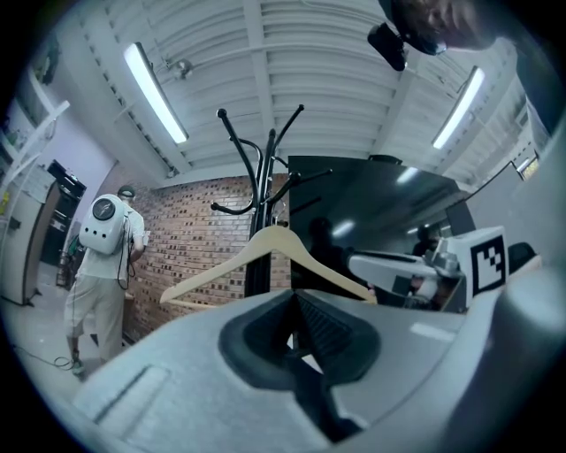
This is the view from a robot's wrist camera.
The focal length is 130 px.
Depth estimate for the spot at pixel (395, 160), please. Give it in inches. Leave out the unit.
23.0
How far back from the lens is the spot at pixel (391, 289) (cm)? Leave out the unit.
11.4
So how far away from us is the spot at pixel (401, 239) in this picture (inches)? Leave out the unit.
14.5
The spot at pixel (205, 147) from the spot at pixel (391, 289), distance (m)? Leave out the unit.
2.179
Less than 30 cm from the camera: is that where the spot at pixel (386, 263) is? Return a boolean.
True
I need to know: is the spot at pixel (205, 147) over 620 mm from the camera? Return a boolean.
True
